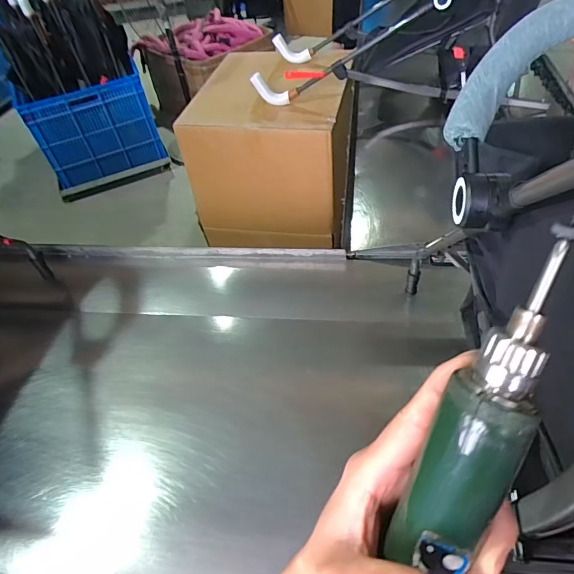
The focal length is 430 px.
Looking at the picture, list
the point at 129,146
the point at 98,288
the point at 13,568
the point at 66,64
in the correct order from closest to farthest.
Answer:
the point at 13,568 → the point at 98,288 → the point at 66,64 → the point at 129,146

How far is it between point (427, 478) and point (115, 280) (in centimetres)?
102.6

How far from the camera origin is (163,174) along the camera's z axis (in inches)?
105.70

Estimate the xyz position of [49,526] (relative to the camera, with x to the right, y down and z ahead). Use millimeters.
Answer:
(-408, 412, 758)

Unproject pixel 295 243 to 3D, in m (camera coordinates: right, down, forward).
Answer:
(0.041, -0.200, 1.969)

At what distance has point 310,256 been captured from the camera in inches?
42.74

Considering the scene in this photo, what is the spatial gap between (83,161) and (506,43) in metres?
2.633

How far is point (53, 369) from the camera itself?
93.8cm

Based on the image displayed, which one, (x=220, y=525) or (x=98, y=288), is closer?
(x=220, y=525)

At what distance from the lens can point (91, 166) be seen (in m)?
2.625

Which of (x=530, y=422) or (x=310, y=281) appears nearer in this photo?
(x=530, y=422)

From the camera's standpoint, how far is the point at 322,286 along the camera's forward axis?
107.3 cm

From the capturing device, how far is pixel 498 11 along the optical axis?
126.4 cm

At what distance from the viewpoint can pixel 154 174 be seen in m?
2.674

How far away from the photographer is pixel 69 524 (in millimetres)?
803

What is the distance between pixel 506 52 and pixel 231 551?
0.813 meters

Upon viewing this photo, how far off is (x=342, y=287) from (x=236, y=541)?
22.56 inches

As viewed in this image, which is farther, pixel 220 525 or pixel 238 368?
pixel 238 368

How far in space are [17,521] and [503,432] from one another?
2.780ft

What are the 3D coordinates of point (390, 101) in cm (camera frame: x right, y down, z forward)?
(37.1, -66.4, 153.1)

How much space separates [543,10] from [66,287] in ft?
3.987

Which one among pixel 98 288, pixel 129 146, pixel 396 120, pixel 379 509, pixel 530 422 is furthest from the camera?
pixel 129 146

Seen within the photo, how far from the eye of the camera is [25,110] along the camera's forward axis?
2.340 meters
